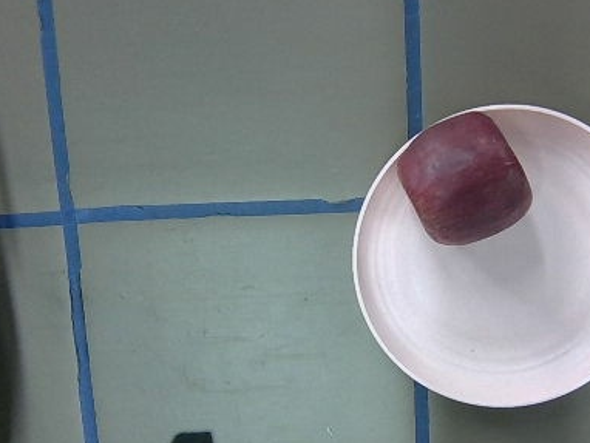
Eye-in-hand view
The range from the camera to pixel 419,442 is 49.9 cm.
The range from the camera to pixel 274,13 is 48.5 cm.
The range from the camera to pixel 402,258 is 47.5 cm.
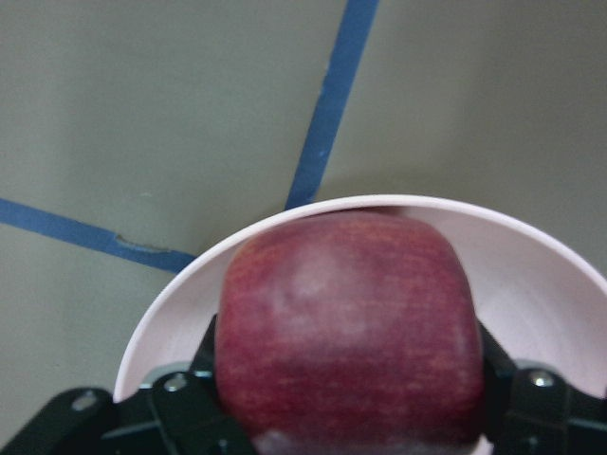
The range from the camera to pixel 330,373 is 11.0 cm.
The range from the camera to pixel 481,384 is 11.6 cm.
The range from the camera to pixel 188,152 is 16.0 cm.
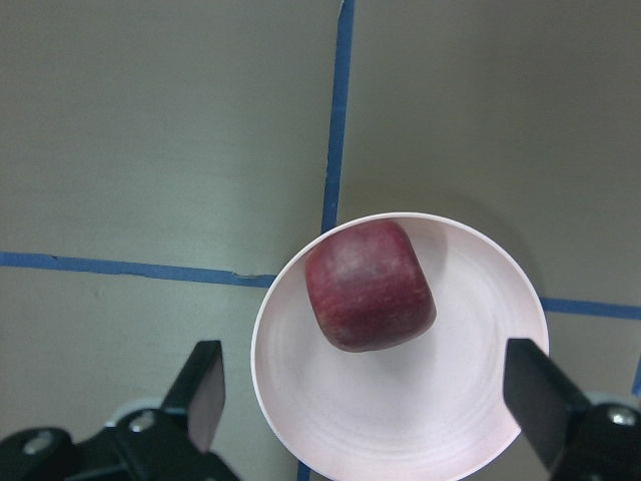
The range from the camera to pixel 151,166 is 31.6 cm.
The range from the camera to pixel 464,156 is 31.5 cm.
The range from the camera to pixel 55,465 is 9.1 cm.
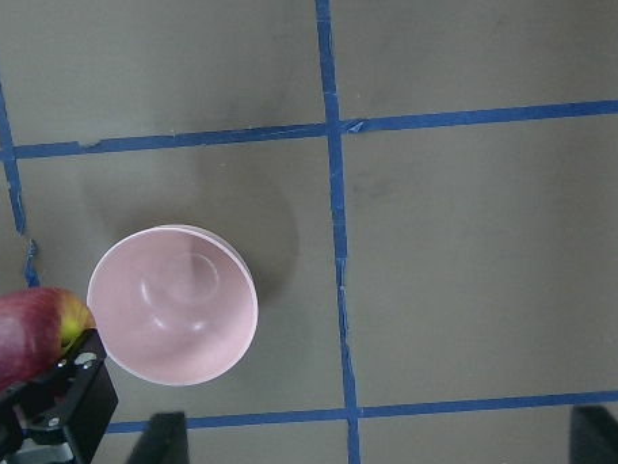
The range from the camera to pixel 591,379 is 51.4 cm.
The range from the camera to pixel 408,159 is 46.5 cm.
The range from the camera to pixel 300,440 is 54.0 cm.
